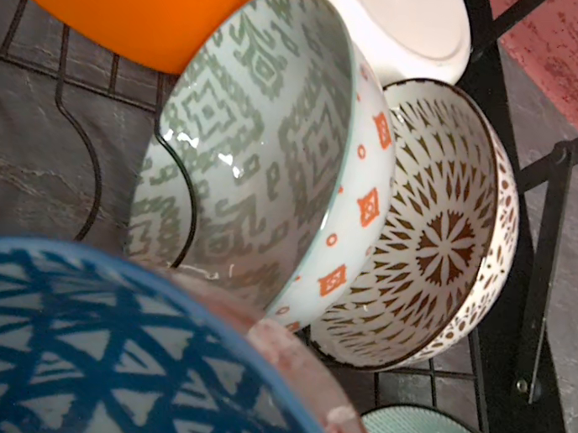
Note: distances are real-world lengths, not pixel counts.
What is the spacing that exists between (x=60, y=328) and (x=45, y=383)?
0.052 ft

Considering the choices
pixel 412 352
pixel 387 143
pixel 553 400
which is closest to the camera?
pixel 387 143

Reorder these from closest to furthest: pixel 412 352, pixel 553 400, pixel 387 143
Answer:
pixel 387 143 < pixel 412 352 < pixel 553 400

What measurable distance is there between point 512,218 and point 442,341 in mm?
48

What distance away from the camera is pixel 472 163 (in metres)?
0.232

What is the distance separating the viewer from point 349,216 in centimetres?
15.5

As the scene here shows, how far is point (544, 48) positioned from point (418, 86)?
33.6 cm

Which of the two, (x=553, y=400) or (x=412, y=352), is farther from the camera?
(x=553, y=400)

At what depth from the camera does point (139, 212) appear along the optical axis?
234 millimetres

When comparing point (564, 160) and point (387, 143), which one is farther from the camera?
point (564, 160)

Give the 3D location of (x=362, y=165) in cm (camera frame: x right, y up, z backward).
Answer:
(2.1, 1.3, -15.5)

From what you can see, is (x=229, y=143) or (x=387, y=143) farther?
(x=229, y=143)

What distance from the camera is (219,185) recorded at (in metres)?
0.247

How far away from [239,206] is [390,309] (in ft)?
0.261

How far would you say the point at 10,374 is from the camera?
12.6cm

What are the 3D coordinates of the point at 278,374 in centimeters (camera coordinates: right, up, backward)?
(-0.1, -1.9, -7.3)

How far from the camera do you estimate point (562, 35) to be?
480 mm

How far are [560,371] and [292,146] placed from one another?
25.3 cm

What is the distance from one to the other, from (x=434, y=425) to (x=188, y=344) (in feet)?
0.325

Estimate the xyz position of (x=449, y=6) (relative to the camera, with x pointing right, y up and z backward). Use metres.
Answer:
(0.086, 0.103, -0.292)

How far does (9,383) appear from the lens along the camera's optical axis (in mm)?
127

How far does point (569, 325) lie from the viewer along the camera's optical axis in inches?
15.06

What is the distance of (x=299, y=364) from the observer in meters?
0.081
